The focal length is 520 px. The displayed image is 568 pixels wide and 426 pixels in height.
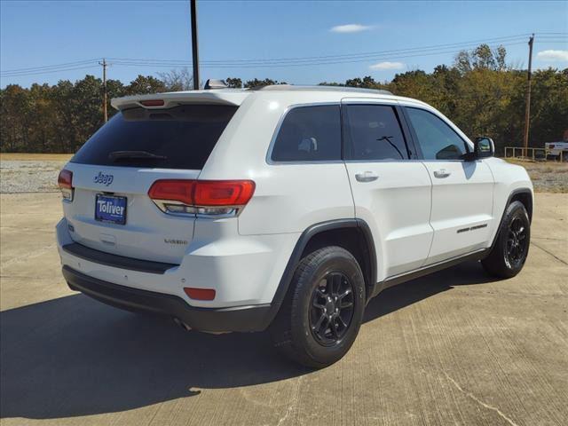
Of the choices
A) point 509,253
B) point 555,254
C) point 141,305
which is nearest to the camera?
point 141,305

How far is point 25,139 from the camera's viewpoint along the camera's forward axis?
79.5 meters

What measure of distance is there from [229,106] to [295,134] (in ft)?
1.54

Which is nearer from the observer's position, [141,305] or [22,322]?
[141,305]

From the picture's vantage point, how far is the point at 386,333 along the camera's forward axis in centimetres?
411

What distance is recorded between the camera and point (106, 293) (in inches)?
129

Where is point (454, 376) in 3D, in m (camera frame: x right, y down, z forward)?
(1.11, 1.06, 3.37)

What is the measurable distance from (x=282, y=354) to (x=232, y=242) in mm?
981

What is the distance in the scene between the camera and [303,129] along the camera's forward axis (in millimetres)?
3416

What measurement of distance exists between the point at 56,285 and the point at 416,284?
152 inches

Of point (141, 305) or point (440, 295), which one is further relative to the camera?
point (440, 295)

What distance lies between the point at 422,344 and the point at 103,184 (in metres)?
2.53

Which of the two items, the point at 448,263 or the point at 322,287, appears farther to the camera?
the point at 448,263

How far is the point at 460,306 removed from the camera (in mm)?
4695

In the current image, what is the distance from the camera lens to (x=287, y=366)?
359 cm

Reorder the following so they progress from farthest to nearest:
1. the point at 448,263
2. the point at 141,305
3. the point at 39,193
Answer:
the point at 39,193 → the point at 448,263 → the point at 141,305

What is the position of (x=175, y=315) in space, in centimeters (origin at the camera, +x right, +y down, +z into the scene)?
(-62, 59, 299)

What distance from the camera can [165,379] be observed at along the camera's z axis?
137 inches

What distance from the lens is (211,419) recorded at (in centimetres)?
297

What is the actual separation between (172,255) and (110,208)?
615 mm

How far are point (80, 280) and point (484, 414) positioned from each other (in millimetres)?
2636

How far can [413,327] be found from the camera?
421cm

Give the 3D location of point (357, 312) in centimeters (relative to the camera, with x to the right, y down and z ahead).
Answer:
(51, 69, 361)
